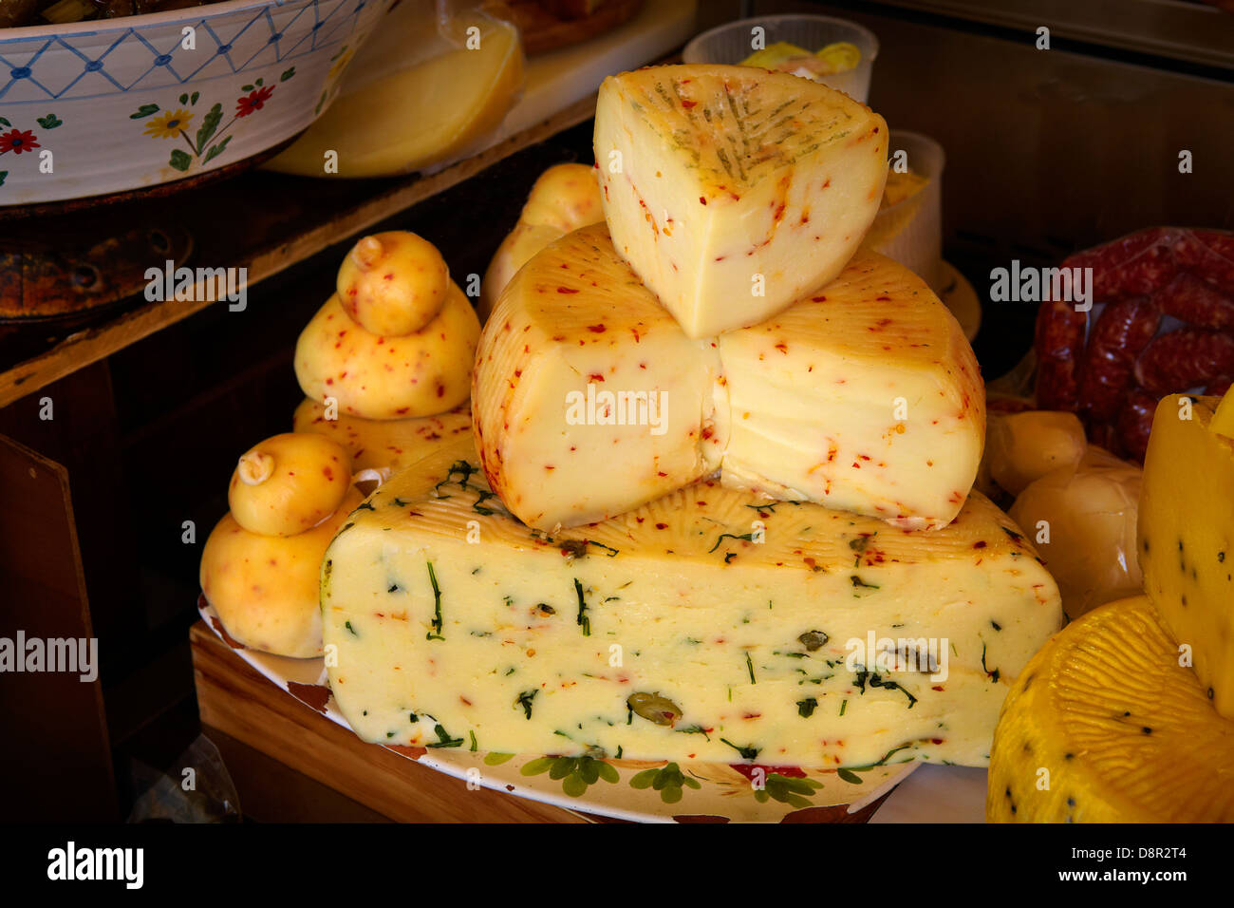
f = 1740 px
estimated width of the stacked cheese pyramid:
24.0 centimeters.
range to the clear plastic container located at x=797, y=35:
86.7 centimeters.
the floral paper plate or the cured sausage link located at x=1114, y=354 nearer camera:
The floral paper plate.
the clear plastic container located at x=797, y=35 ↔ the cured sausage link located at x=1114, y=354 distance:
25.2 centimeters.
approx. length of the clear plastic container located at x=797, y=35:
9.4 centimeters.
